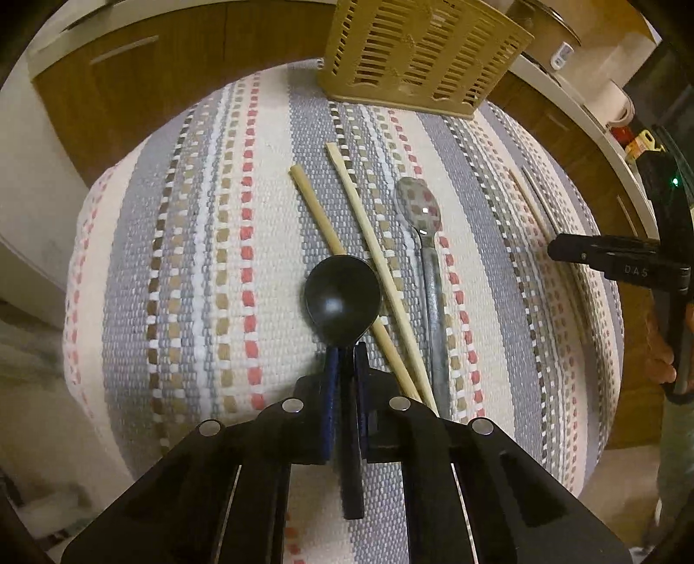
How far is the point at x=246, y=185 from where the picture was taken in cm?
15.1 cm
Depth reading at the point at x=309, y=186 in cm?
15.8 cm
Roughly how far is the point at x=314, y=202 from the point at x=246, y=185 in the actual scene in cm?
4.6 cm
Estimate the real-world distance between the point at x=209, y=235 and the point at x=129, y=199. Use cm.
7.5 cm
